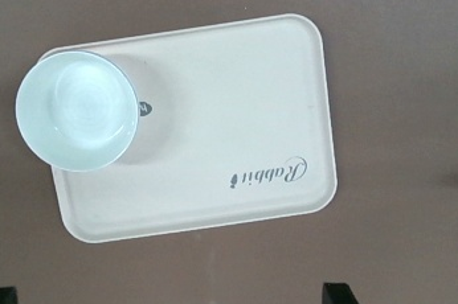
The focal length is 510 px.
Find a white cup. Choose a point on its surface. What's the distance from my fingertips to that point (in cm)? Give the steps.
Where the fingertips would meet: pixel (173, 294), depth ≈ 16.4 cm
White cup: pixel (76, 98), depth ≈ 53.7 cm
Ahead = object depth − fingertip depth = 53.7 − 16.4 = 37.3 cm
Right of the fingertips ≈ -12.5 cm
Down from the fingertips ≈ -6.5 cm
Total distance = √(ahead² + right² + down²) = √(37.3² + (-12.5)² + (-6.5)²) = 39.9 cm
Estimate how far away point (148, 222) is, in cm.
57.7
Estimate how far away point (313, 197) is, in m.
0.573
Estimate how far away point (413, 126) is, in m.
0.563
